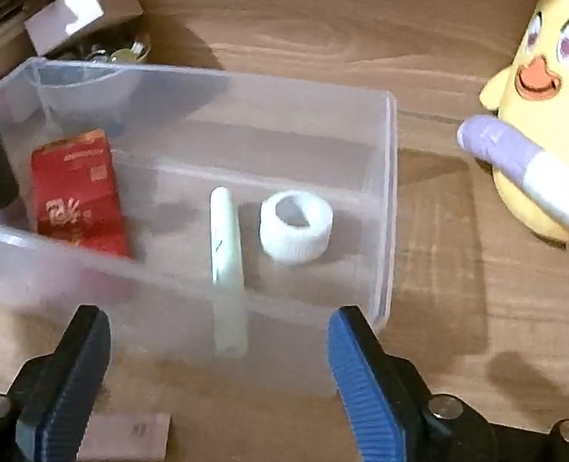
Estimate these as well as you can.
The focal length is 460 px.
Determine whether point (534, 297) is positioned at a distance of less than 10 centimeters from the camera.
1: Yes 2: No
2
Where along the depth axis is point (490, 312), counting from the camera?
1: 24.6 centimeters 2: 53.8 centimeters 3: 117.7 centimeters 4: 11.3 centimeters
1
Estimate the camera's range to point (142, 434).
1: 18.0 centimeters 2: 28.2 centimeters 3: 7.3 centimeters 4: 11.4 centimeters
1
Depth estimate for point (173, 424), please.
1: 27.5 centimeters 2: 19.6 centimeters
2
